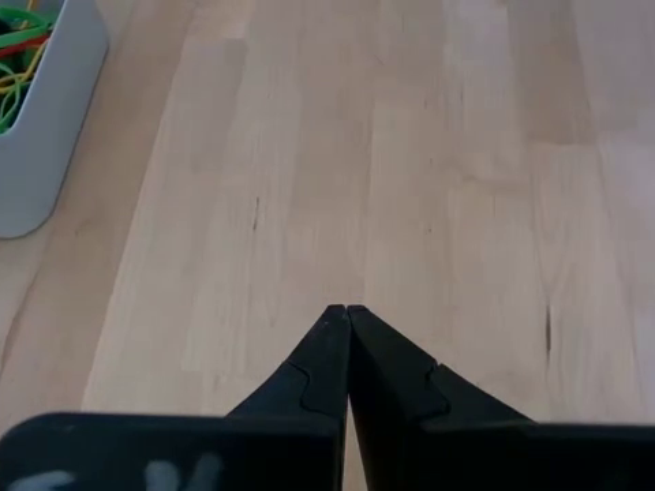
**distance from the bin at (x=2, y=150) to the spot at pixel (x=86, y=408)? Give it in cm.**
About 13.6 centimeters.

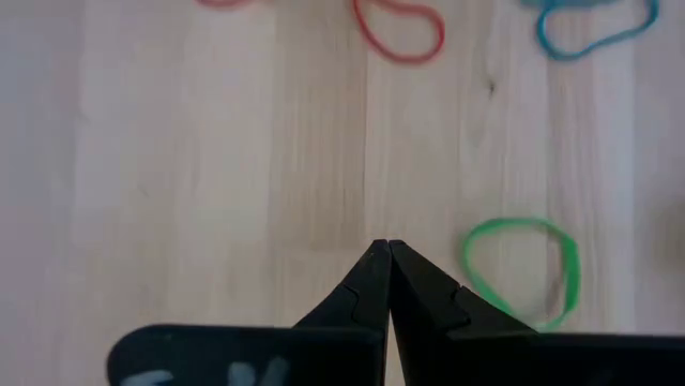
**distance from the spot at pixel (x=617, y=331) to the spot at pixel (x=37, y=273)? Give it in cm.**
About 28.2 centimeters.

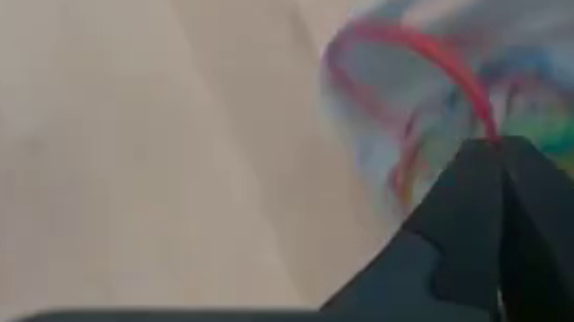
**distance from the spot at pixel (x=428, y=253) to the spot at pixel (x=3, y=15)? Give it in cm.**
About 34.3 centimeters.

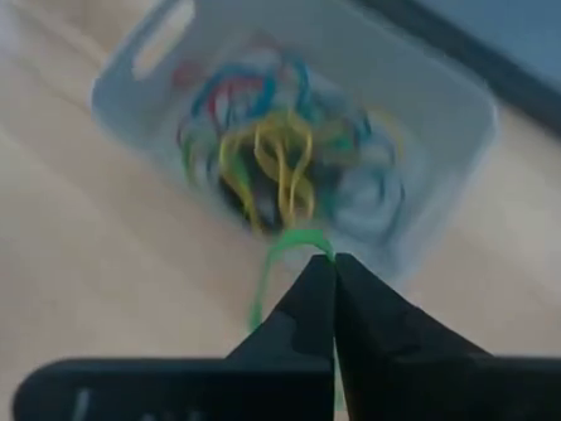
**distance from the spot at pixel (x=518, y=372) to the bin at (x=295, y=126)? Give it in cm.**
About 24.3 centimeters.

